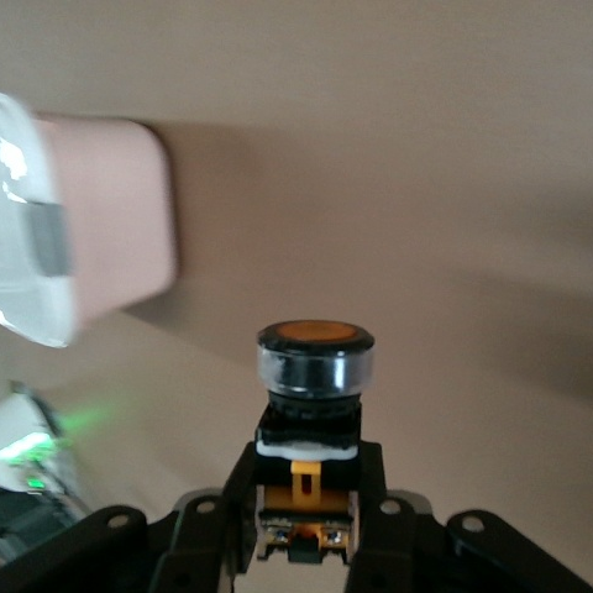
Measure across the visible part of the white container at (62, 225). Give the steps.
Physical span ≈ 21.2 cm
Opposite edges: (61, 116), (61, 345)
Span in the image = 345 - 116 = 229 px
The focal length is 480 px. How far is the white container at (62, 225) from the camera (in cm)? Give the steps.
Depth = focal length · physical span / span in the image = 480 · 21.2 / 229 = 44.4 cm
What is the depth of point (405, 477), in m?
0.445
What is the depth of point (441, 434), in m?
0.409
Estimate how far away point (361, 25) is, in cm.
35.3
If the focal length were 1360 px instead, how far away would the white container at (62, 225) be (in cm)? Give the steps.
Depth = focal length · physical span / span in the image = 1360 · 21.2 / 229 = 125.9 cm
